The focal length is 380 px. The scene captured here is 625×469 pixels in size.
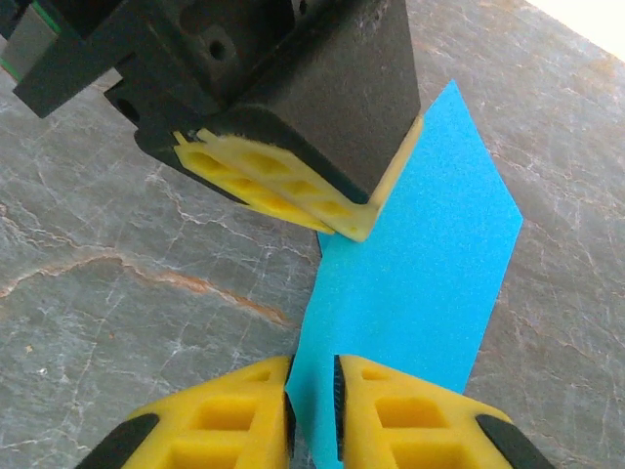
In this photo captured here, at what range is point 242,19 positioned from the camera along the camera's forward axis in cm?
6.7

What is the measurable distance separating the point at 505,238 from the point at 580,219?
0.08 metres

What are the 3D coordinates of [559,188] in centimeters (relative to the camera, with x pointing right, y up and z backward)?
(16.8, 3.0, -26.2)

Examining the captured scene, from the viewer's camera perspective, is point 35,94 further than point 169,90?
Yes

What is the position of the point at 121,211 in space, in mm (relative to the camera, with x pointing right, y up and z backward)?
(-82, 8, -160)

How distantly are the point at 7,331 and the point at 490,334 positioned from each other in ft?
0.63

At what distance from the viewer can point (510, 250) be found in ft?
0.69

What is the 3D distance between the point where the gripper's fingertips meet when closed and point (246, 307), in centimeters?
6.6

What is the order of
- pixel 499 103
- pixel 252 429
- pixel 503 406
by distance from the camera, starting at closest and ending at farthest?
pixel 252 429 → pixel 503 406 → pixel 499 103

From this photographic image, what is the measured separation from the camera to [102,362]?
0.421ft

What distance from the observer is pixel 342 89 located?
0.08 m

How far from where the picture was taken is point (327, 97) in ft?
0.24

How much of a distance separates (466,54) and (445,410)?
34.2 cm

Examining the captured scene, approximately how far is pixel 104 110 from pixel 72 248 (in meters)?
0.08

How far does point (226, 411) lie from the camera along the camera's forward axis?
0.240 feet

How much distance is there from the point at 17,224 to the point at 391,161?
0.14 meters

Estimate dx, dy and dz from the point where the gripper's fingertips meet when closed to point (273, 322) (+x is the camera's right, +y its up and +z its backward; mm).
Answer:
(-17, -1, -59)

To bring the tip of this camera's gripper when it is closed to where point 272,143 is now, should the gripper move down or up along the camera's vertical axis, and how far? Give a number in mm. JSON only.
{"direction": "up", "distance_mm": 52}

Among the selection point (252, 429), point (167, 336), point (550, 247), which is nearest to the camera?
point (252, 429)

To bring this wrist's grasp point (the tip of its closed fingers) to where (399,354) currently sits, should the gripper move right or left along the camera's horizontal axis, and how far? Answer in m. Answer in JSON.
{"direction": "right", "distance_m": 0.032}

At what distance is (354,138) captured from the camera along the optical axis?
80 mm

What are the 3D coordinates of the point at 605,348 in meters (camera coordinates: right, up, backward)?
(0.150, -0.061, -0.196)

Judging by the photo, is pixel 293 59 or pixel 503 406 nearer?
pixel 293 59

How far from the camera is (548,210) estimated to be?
24.5 cm

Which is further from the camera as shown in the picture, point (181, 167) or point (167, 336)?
point (167, 336)

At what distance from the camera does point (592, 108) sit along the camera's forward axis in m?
0.35
